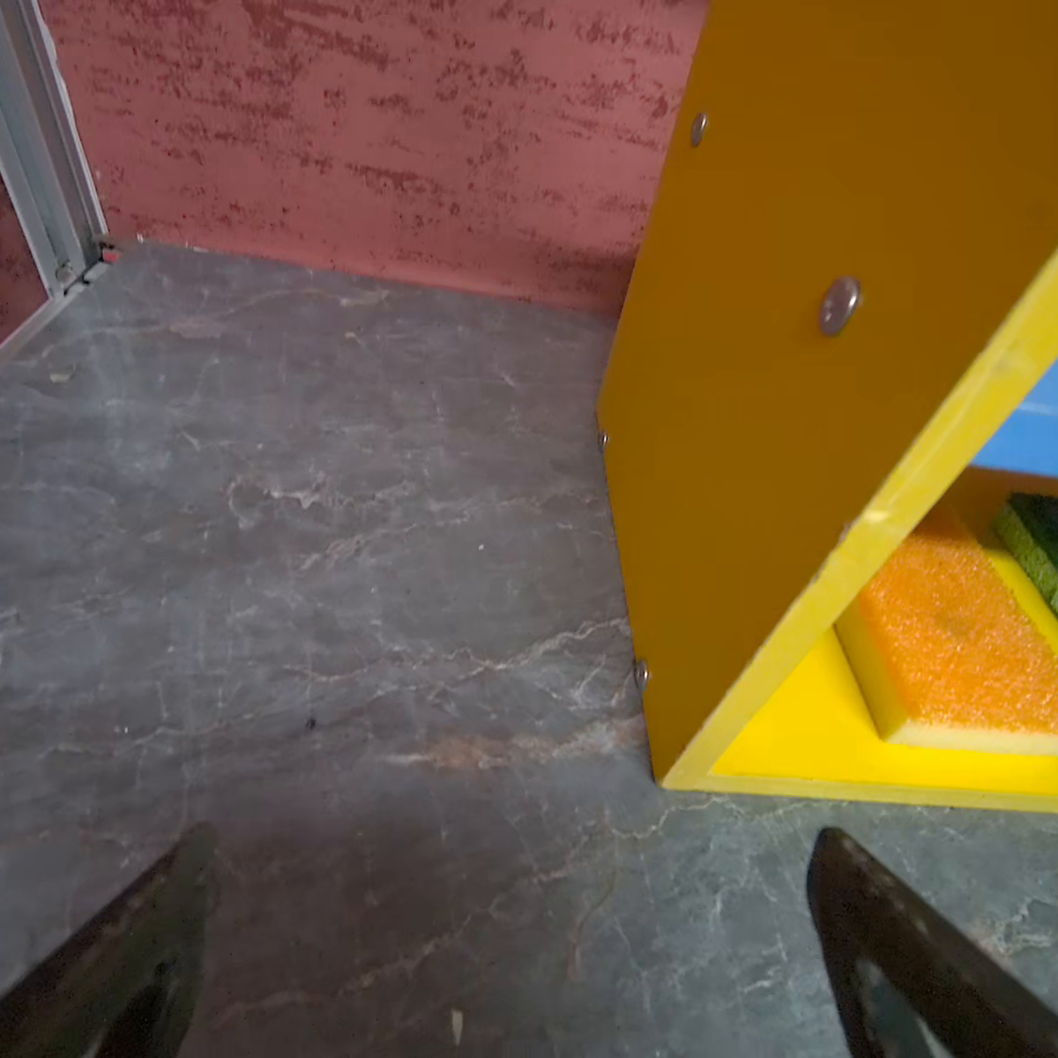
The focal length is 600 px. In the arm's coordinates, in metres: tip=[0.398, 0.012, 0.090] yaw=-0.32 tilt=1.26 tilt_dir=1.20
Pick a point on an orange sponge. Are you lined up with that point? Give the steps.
Orange sponge: at (961, 674)
Going straight down, the gripper lands at: (456, 988)
Gap right in the picture ≈ 0.166 m
Gap up in the picture ≈ 0.079 m
Picture right, in the arm's axes = (cos(yaw), sin(yaw)) = (cos(-0.32), sin(-0.32)) = (0.949, -0.315)
Picture up, in the arm's axes = (-sin(yaw), cos(yaw)) = (0.315, 0.949)
Move = gap right × picture right + gap up × picture up = 0.166 × (0.949, -0.315) + 0.079 × (0.315, 0.949) = (0.182, 0.023) m
New position = tip + move = (0.398, 0.012) + (0.182, 0.023) = (0.580, 0.035) m
Distance to move = √(0.182² + 0.023²) = 0.183 m
Lined up (within 0.02 m)? 0.183 ≥ 0.02, so no
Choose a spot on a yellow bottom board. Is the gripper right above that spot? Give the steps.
Yellow bottom board: at (808, 751)
Going straight down, the gripper lands at: (456, 988)
Gap right in the picture ≈ 0.113 m
Gap up in the picture ≈ 0.060 m
Picture right, in the arm's axes = (cos(yaw), sin(yaw)) = (cos(-0.32), sin(-0.32)) = (0.949, -0.315)
Picture up, in the arm's axes = (-sin(yaw), cos(yaw)) = (0.315, 0.949)
Move = gap right × picture right + gap up × picture up = 0.113 × (0.949, -0.315) + 0.060 × (0.315, 0.949) = (0.126, 0.021) m
New position = tip + move = (0.398, 0.012) + (0.126, 0.021) = (0.524, 0.033) m
Distance to move = √(0.126² + 0.021²) = 0.128 m
Lined up (within 0.02 m)? 0.128 ≥ 0.02, so no
